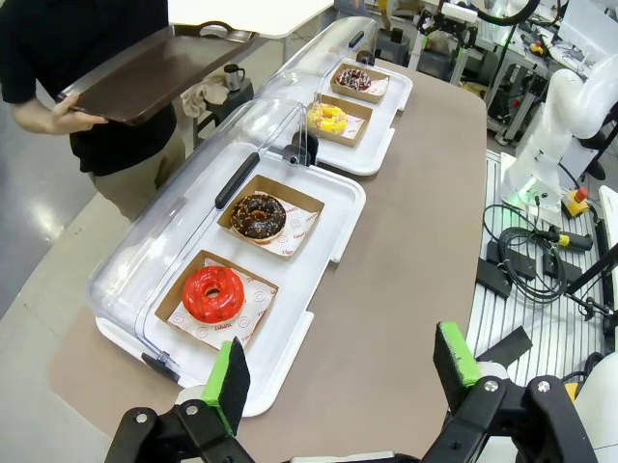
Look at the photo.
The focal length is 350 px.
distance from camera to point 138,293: 0.352 m
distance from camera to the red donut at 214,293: 0.503 m
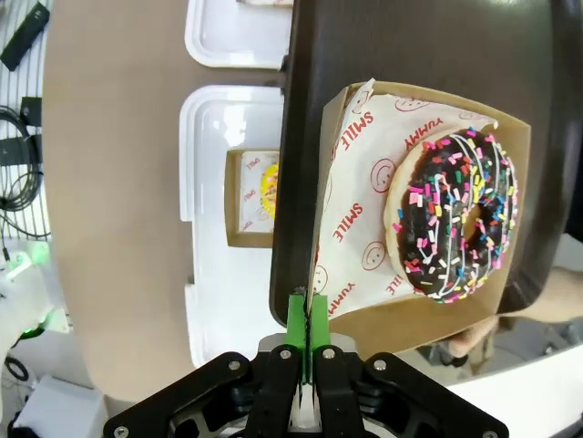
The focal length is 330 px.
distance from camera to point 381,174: 0.181 m
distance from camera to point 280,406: 0.082 m
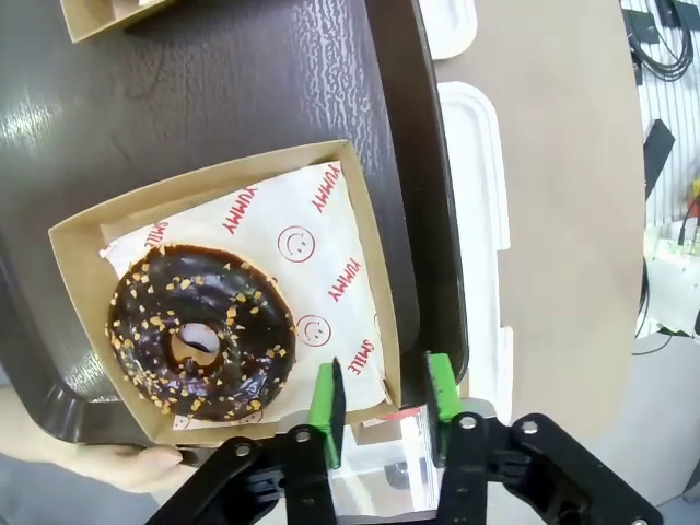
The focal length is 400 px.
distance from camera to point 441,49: 0.336 m
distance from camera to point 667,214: 0.594 m
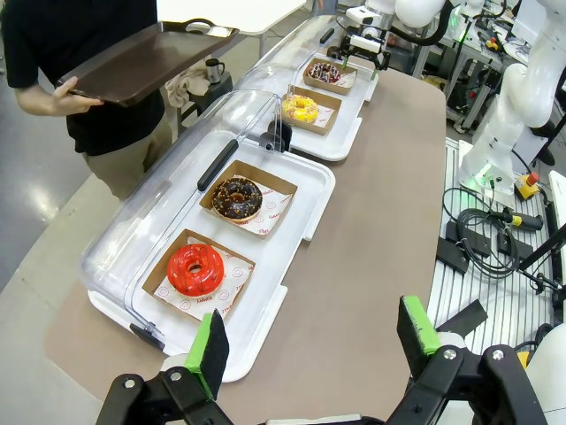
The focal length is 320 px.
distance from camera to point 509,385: 0.075 m
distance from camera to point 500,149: 0.795 m
